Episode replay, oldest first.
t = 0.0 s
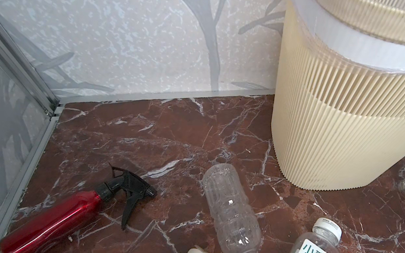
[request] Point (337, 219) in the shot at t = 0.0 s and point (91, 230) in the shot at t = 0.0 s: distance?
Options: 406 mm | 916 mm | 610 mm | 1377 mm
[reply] 406 mm
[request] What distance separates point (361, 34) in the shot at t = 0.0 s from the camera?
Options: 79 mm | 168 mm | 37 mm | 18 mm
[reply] 168 mm
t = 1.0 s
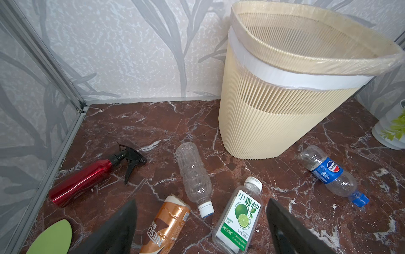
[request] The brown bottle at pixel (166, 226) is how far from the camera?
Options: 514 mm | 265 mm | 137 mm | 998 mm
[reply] 265 mm
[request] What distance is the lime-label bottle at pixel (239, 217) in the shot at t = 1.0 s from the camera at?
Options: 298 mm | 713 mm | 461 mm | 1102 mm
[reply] 298 mm
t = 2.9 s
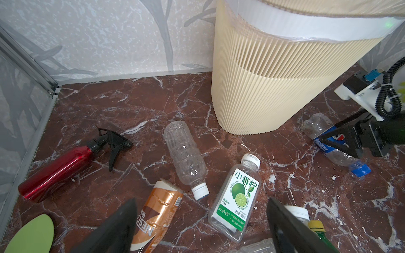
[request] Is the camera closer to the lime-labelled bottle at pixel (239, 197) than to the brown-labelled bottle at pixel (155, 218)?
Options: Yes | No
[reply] No
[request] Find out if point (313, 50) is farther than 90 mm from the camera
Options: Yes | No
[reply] Yes
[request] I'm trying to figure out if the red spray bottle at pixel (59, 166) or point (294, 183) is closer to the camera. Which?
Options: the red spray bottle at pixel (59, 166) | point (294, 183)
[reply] the red spray bottle at pixel (59, 166)
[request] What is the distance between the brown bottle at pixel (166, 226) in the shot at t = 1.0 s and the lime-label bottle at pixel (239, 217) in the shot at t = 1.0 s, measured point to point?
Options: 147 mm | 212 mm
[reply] 147 mm
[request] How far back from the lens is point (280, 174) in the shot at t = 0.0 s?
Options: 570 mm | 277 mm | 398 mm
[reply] 398 mm
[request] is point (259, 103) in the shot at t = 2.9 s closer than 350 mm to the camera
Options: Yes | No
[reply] Yes
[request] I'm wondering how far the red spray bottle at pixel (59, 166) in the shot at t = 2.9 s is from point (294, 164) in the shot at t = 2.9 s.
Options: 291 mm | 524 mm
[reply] 524 mm
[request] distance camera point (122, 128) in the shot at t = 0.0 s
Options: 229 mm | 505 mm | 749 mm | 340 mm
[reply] 505 mm
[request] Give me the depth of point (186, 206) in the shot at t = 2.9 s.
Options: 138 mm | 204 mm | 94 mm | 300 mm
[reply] 300 mm
